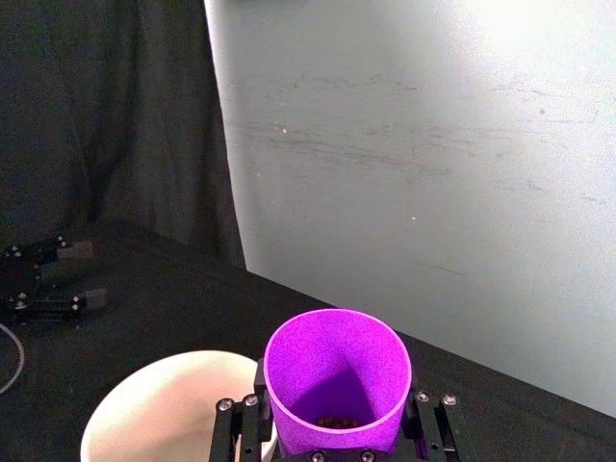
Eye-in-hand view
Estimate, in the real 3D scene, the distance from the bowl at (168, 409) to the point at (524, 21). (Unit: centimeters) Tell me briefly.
66 cm

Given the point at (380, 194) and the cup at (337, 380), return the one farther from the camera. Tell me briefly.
Farther: the point at (380, 194)

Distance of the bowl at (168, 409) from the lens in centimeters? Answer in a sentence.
The depth is 32 cm.

